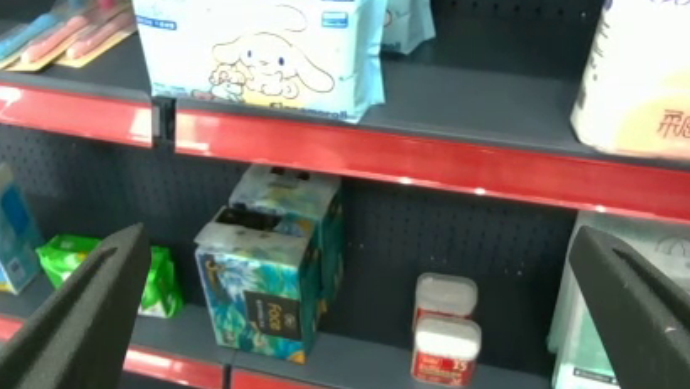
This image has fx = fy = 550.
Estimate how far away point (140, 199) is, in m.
0.95
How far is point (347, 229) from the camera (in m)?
0.89
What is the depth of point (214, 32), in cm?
44.7
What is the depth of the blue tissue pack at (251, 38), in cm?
46.6
